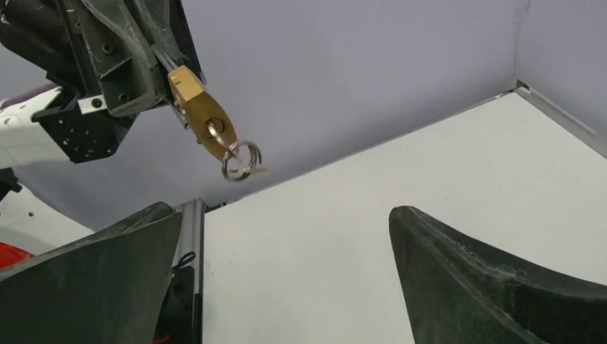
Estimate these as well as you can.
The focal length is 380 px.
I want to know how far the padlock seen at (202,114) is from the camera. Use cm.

12.7 centimeters.

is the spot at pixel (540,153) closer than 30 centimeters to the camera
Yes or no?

No.

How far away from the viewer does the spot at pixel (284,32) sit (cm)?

67.2 centimeters.

